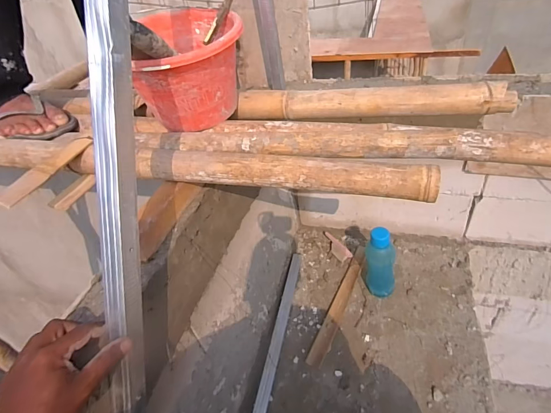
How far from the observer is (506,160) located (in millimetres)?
512

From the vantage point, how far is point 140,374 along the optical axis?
0.473 m

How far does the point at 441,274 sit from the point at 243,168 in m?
0.862

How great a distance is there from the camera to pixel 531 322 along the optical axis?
1.292 m

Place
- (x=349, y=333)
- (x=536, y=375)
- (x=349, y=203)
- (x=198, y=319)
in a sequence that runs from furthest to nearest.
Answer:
(x=536, y=375), (x=349, y=203), (x=349, y=333), (x=198, y=319)

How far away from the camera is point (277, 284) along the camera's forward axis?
109.1cm

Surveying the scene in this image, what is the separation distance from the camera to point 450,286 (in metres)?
1.050

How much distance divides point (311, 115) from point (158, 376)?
530 millimetres

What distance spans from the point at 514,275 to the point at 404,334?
53.6cm

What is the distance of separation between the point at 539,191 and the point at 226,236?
0.902m

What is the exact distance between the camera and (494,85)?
1.863ft

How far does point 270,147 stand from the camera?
1.839 ft

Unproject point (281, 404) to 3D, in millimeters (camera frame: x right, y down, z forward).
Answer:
(18, 504, 899)

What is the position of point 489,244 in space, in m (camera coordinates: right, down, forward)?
(0.737, 0.130, 1.120)

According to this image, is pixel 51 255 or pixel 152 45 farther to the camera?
pixel 51 255

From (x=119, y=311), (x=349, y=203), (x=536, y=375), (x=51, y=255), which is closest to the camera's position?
(x=119, y=311)

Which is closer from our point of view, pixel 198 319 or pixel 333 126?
pixel 333 126

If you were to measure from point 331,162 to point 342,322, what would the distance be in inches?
26.64

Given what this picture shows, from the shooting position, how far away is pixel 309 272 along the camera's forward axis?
1.181 metres

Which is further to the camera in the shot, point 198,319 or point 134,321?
point 198,319

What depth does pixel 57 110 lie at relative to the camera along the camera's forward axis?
0.696m

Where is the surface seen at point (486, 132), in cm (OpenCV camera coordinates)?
(34.6, -12.2, 52.1)

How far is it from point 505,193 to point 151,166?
39.03 inches
